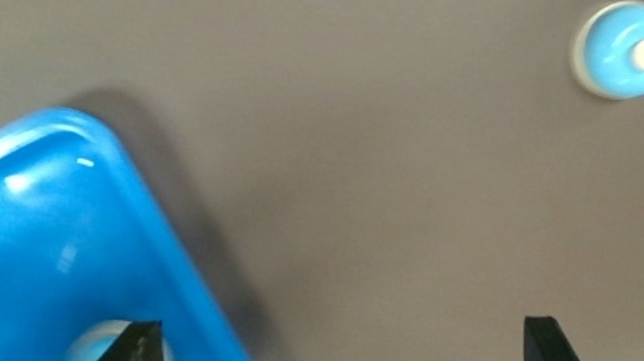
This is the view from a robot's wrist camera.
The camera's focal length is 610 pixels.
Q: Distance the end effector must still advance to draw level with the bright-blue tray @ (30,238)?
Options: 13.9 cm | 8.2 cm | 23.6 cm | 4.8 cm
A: 23.6 cm
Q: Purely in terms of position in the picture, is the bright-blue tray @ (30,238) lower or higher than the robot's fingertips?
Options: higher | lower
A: higher
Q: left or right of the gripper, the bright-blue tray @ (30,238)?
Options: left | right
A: left
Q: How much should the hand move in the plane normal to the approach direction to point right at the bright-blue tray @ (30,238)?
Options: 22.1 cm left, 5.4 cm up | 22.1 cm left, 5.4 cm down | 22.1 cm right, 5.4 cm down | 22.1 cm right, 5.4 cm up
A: 22.1 cm left, 5.4 cm down
